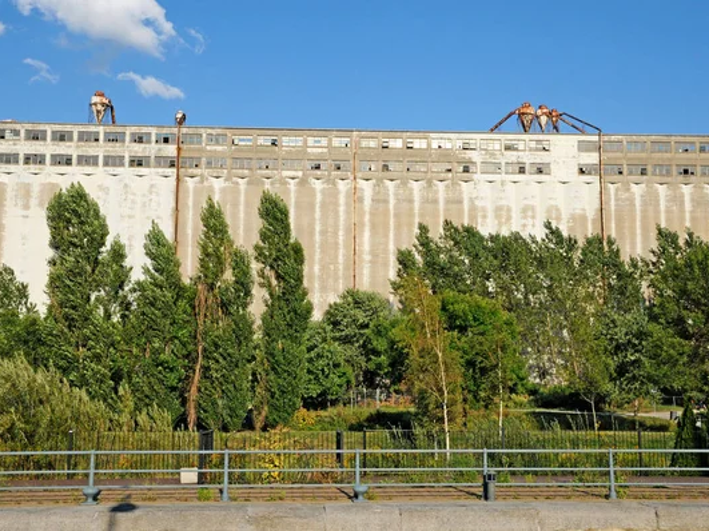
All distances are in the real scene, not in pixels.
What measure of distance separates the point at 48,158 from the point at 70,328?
35.4 m

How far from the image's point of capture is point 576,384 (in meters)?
41.6

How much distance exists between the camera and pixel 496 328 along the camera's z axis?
42.4 meters

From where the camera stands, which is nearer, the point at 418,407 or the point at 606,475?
the point at 606,475

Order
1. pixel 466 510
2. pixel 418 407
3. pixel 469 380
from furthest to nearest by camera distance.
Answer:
pixel 469 380
pixel 418 407
pixel 466 510

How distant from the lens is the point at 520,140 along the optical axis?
73767 mm

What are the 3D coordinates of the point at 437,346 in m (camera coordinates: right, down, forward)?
(3.07, 2.99, 28.14)

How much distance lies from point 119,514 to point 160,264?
95.6 ft

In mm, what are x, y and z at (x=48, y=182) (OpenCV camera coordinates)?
(-28062, -7661, 70241)

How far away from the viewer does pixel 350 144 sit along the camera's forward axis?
72076 mm

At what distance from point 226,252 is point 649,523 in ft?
105

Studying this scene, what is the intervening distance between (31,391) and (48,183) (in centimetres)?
5028

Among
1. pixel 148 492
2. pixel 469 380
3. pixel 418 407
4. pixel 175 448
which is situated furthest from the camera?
pixel 469 380

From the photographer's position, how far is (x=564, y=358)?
147 ft

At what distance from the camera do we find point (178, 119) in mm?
77025

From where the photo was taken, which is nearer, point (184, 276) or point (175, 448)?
point (175, 448)

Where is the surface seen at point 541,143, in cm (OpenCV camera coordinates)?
(1816, -1187, 7361)

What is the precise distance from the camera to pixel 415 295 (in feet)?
96.9

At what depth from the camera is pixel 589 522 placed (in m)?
14.2

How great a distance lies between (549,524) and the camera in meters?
14.0

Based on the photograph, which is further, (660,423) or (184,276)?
(184,276)

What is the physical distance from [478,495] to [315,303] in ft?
177

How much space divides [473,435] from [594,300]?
34741mm
